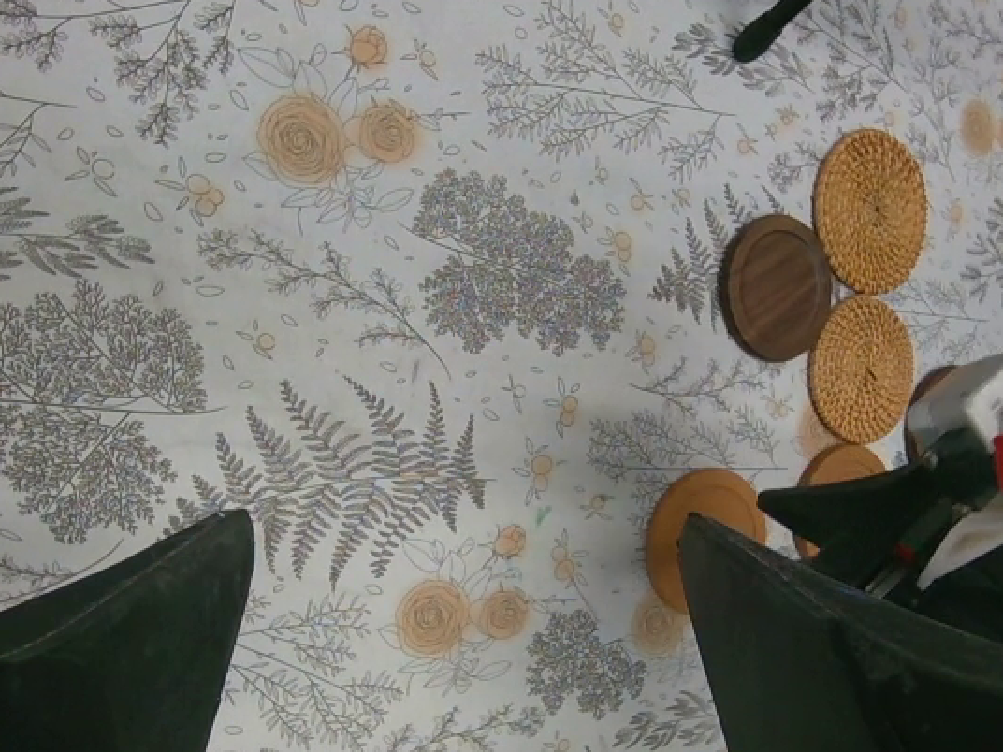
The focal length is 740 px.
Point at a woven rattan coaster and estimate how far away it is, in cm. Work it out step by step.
Pixel: (869, 197)
Endpoints: (870, 130), (870, 292)
Size in pixels = 292 − 130 = 162 px
Actual size ≈ 10.6 cm
Distance = focal length × actual size / size in pixels = 740 × 10.6 / 162 = 48.4 cm
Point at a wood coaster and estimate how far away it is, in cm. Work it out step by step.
Pixel: (777, 281)
Endpoints: (779, 216), (779, 360)
Size in pixels = 360 − 216 = 144 px
Actual size ≈ 8.8 cm
Distance = focal length × actual size / size in pixels = 740 × 8.8 / 144 = 45.2 cm
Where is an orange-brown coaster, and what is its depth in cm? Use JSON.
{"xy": [844, 462], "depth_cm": 48.7}
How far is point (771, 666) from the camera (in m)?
0.105
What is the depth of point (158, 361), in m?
0.313
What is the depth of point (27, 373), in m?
0.293
